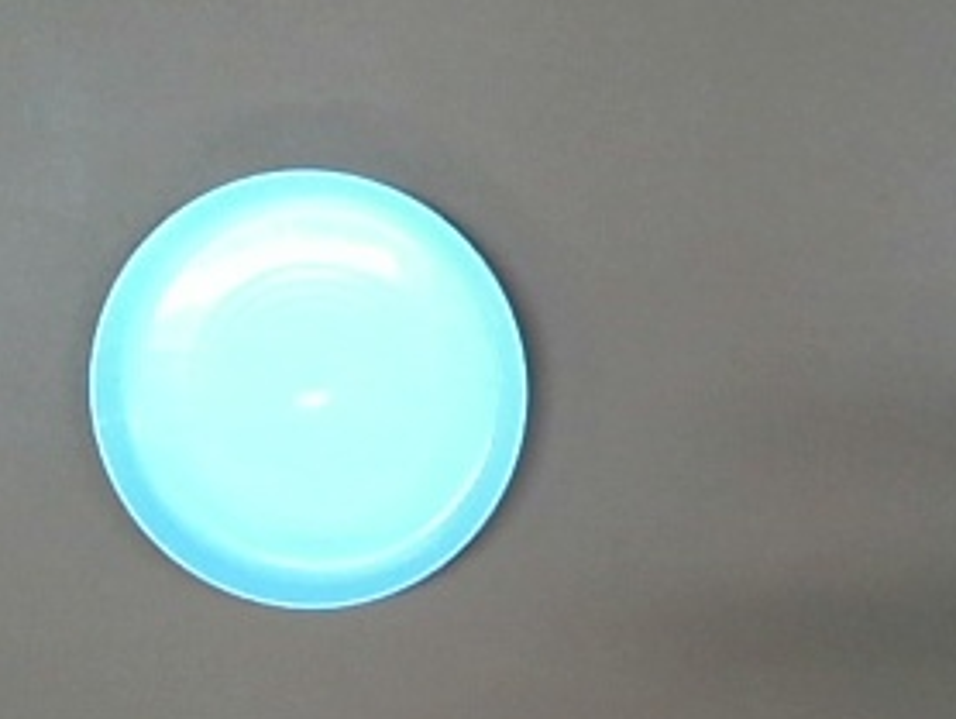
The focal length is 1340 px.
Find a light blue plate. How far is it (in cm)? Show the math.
Location: (307, 359)
Opposite edges: (152, 233), (465, 546)
Size in pixels = √((465 - 152)² + (546 - 233)²) = 443 px
Actual size ≈ 18.8 cm
Depth = focal length · actual size / size in pixels = 1340 · 18.8 / 443 = 56.9 cm
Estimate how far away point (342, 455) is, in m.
0.582
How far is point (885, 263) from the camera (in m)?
0.575
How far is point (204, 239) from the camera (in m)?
0.569
